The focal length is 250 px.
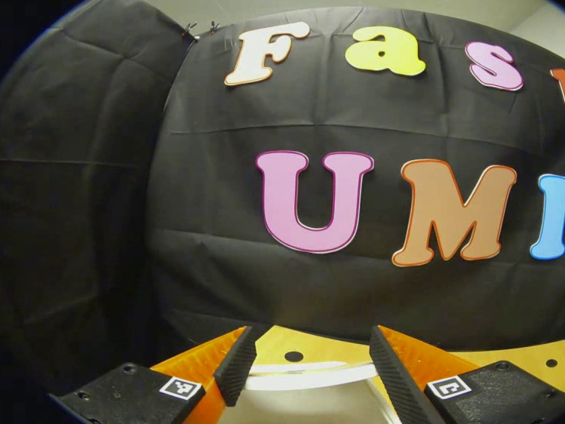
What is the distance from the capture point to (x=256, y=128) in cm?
64.4

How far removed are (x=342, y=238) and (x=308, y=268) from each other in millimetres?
141

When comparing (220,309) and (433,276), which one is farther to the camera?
(220,309)

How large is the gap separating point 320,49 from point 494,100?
1.706 feet

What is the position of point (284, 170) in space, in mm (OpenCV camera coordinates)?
(2, -124, 626)

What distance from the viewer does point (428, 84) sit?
449 mm

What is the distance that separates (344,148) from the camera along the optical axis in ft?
1.826

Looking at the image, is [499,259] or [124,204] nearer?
[499,259]

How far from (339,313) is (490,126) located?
2.412 feet

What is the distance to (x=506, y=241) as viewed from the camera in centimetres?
41.0

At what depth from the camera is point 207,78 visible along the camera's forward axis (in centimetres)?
68.8

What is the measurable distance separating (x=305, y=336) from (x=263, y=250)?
0.343 m

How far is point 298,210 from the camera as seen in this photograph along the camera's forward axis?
2.081 ft

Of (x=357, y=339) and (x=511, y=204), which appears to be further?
(x=357, y=339)

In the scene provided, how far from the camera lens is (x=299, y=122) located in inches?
23.36

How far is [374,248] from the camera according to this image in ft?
1.842

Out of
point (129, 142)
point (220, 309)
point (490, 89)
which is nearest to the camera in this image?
point (490, 89)

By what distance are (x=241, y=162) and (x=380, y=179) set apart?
15.38 inches

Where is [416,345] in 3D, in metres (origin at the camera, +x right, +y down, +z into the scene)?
(0.070, 0.084, 0.096)

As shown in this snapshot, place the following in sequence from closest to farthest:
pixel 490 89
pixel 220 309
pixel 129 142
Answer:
pixel 490 89 → pixel 129 142 → pixel 220 309

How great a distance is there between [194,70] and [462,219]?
3.363 feet

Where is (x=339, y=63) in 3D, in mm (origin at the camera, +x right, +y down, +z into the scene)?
(140, -474, 533)

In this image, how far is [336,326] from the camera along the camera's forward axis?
0.652 m
